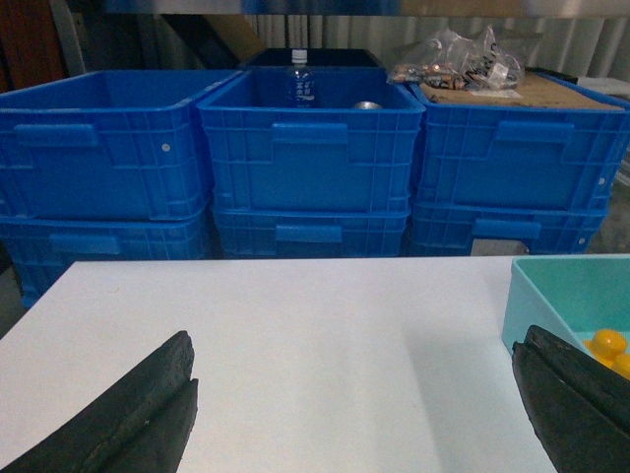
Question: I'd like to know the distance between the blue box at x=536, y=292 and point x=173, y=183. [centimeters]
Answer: 46.3

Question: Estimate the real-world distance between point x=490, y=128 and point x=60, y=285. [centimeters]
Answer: 64.2

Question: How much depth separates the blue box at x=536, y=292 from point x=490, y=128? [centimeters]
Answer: 22.1

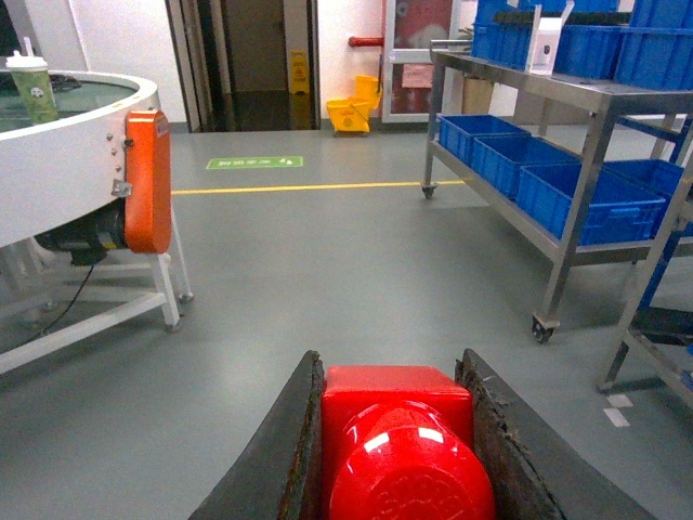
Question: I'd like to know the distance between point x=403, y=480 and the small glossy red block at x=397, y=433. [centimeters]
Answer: 0.7

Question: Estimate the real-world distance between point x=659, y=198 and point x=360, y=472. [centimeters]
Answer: 182.1

